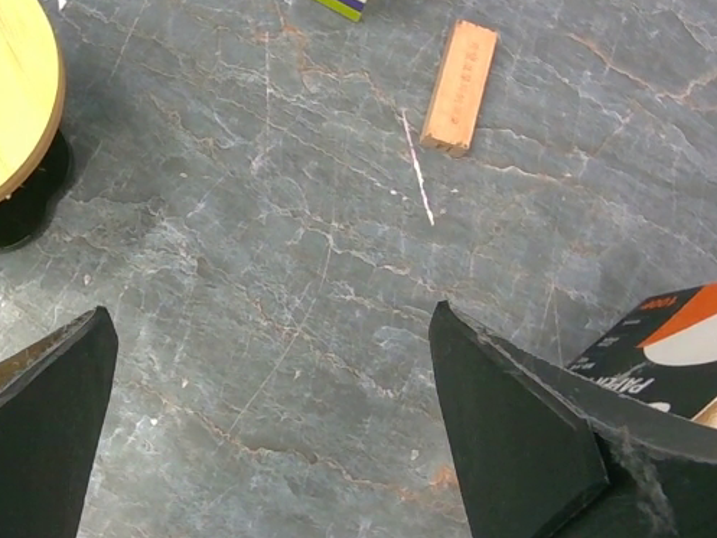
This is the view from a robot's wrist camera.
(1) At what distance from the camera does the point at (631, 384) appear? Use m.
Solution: 0.277 m
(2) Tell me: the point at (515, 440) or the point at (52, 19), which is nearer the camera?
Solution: The point at (515, 440)
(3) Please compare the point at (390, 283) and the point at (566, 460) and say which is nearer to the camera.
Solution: The point at (566, 460)
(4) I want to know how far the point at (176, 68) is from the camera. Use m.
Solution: 0.334 m
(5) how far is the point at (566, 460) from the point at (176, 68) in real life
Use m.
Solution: 0.311 m
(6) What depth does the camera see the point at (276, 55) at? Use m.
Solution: 0.348 m
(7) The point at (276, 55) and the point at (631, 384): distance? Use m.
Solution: 0.243 m
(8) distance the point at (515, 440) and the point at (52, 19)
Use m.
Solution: 0.338 m
